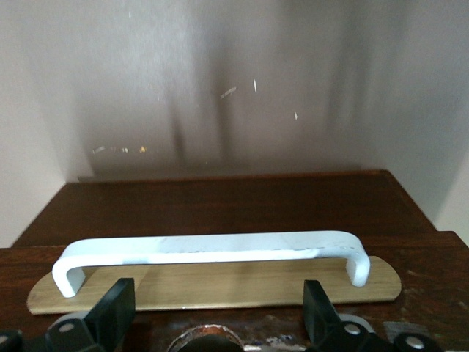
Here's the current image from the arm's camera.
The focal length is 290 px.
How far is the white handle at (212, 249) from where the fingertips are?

3.1 cm

